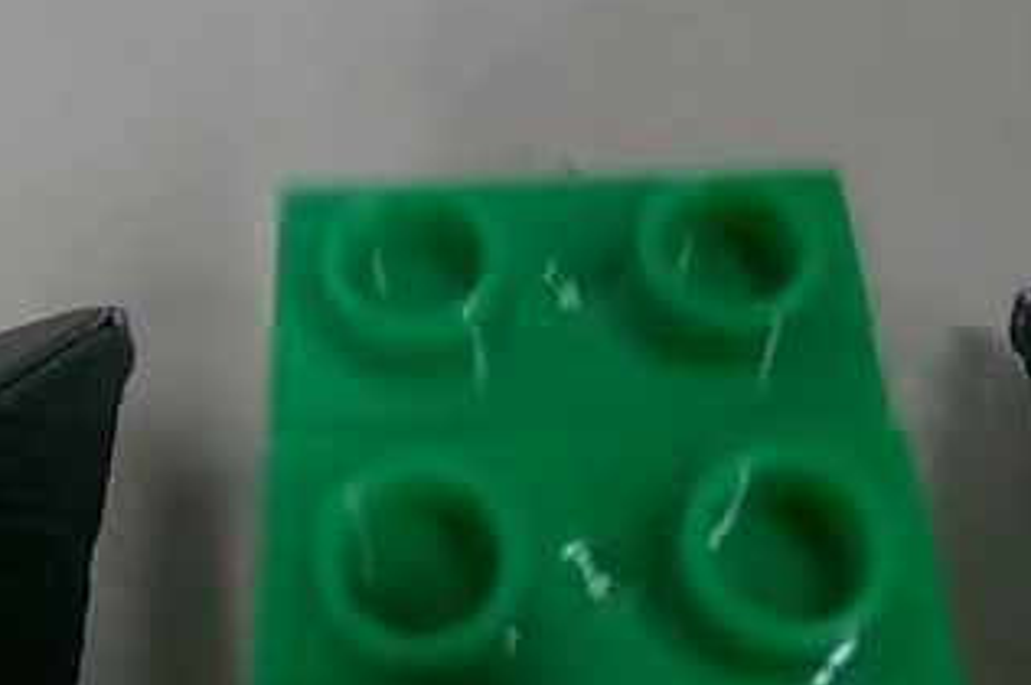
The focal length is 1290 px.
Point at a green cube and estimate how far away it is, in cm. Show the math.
Pixel: (605, 614)
Endpoints: (264, 539), (923, 516)
Size in the image = √((923 - 264)² + (539 - 516)²) = 659 px
Physical size ≈ 3.5 cm
Distance = focal length · physical size / size in the image = 1290 · 3.5 / 659 = 6.9 cm
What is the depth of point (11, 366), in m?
0.081
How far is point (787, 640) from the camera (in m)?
0.065
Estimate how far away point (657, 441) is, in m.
0.072
